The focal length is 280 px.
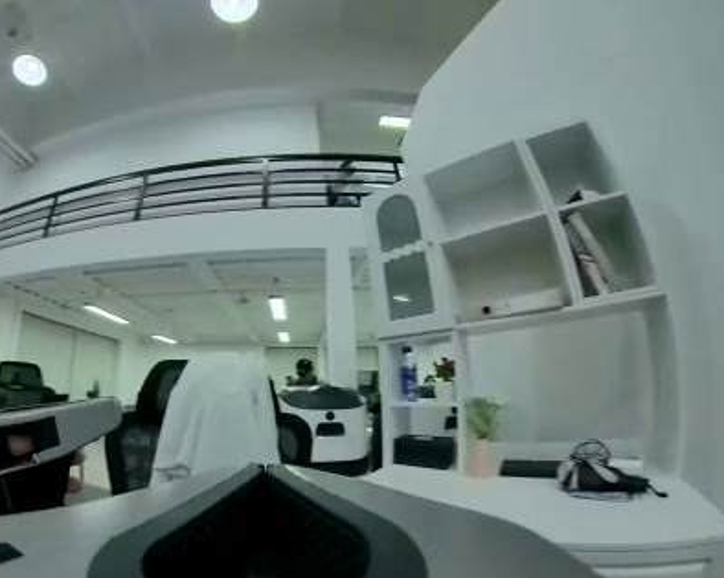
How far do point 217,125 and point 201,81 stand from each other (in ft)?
2.29

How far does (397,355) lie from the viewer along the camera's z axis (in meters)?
1.09

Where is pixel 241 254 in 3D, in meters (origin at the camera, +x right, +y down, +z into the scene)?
(-1.105, -0.354, 2.444)

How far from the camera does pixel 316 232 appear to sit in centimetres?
262.0

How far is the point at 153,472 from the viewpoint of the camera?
391 millimetres

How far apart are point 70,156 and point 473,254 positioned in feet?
16.07

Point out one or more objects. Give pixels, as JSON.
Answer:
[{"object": "bag", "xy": [588, 474]}]

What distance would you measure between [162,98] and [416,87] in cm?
354.4

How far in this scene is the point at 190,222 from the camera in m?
2.31

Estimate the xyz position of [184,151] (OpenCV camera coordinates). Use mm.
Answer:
(-2029, -1793, 2814)

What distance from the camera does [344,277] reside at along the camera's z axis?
8.252ft

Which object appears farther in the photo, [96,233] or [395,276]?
[96,233]

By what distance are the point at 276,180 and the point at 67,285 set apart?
3355 mm

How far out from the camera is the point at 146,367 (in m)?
4.20

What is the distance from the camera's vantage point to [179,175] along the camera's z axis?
2.64 meters

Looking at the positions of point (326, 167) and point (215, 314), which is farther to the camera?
point (215, 314)

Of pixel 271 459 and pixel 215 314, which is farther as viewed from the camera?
pixel 215 314

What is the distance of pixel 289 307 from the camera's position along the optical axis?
4.49 metres
